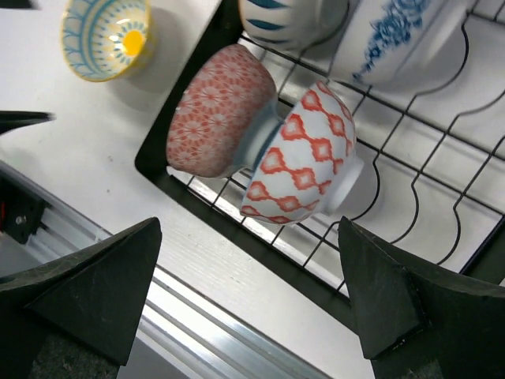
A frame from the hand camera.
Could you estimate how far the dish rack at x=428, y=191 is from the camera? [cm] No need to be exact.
27 cm.
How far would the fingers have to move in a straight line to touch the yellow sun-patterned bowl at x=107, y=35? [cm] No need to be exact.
35 cm.
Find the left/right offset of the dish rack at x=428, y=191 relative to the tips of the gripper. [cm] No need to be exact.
Right 15 cm.
